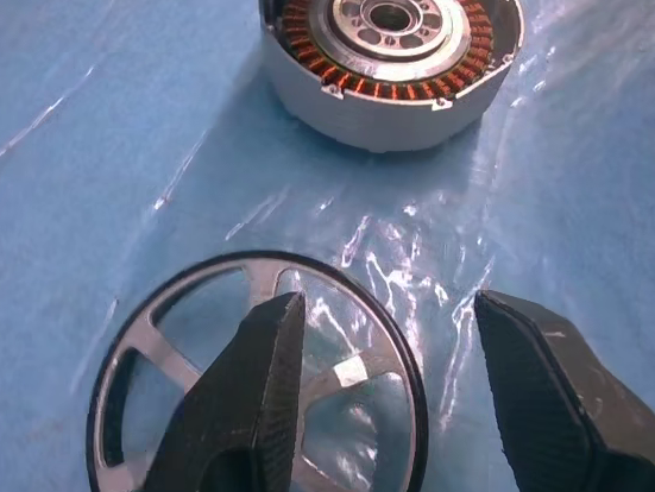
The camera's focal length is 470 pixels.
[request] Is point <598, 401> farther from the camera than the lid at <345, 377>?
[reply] No
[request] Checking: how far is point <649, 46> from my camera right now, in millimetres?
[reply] Approximately 221 millimetres
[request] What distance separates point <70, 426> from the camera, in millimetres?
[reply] Approximately 129 millimetres
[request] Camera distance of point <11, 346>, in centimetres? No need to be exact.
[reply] Approximately 14 centimetres
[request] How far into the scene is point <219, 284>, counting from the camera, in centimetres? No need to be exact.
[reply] Approximately 15 centimetres
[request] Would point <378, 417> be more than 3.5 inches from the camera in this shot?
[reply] Yes
